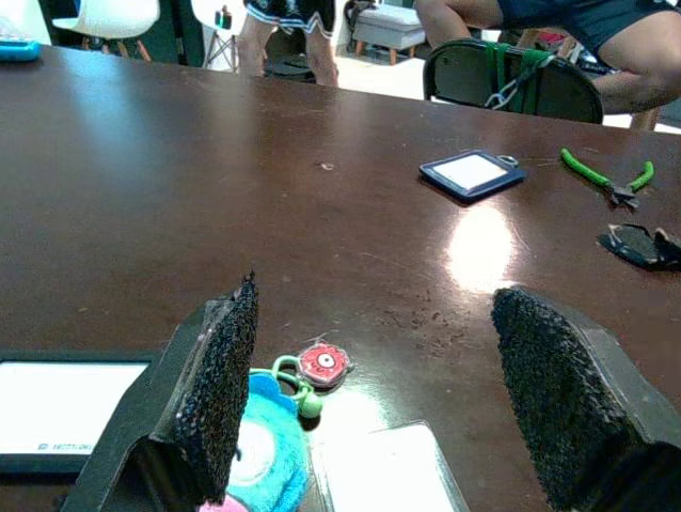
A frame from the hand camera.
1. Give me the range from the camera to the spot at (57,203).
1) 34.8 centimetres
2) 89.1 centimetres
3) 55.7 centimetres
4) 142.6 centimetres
1) 34.8 centimetres
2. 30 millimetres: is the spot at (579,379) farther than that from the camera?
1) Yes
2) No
1) Yes
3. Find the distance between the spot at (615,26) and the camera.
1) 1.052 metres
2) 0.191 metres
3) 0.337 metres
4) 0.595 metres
1) 1.052 metres
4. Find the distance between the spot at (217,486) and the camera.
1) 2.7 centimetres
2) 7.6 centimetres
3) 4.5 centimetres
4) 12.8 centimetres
2) 7.6 centimetres
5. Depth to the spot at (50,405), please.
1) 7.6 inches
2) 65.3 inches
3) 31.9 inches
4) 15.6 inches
1) 7.6 inches
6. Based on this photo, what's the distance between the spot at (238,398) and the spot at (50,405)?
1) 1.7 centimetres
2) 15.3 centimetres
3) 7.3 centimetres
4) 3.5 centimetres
2) 15.3 centimetres
